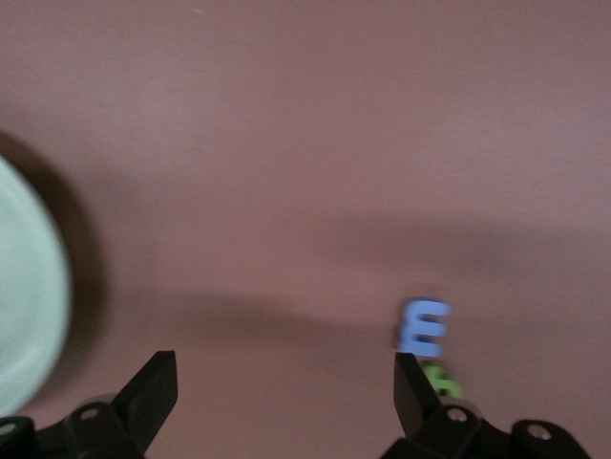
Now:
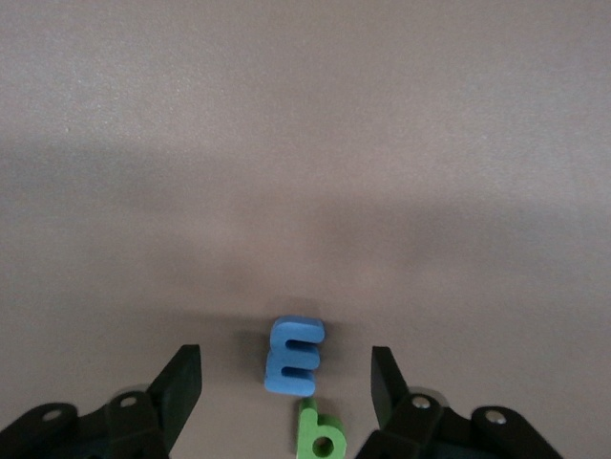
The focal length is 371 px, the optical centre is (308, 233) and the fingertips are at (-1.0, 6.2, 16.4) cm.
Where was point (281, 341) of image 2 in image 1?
[411, 315]
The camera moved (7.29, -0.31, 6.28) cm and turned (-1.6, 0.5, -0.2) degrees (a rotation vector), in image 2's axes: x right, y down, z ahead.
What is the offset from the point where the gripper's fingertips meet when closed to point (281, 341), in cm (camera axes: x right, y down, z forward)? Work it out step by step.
Match in image 1: (411, 315)
Lens distortion: small
With the camera's turn undone = (411, 315) rotated by (1.6, -0.5, 0.2) degrees = (407, 304)
Parallax in x = 407 - 281 = 126 px
Pixels from centre = 407 - 308 = 99 px
Depth = (focal length · move right - pixels from centre · move ahead) / parallax = (371 · 7.29 - 99 · 6.28) / 126 = (2704.59 - 621.72) / 126 = 2082.87 / 126 = 16.5 cm
Right of the camera = (x - centre x) · depth / focal length = (281 - 308) · 16.5 / 371 = -1.2 cm
Down from the camera = (y - centre y) · depth / focal length = (341 - 233) · 16.5 / 371 = 4.8 cm
Offset = (right, down, depth) - fingertips = (-1.2, 4.8, 16.5) - (-1.0, 6.2, 16.4) = (-0.2, -1.4, 0.1) cm
Between the fingers? maybe
